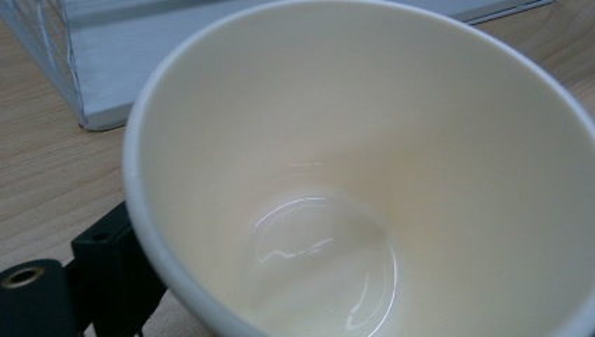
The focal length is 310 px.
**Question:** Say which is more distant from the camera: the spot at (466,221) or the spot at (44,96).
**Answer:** The spot at (44,96).

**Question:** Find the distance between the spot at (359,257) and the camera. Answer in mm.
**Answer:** 118 mm.

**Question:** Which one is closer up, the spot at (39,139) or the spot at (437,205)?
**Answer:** The spot at (437,205).

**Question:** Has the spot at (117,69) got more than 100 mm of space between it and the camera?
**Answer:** Yes.

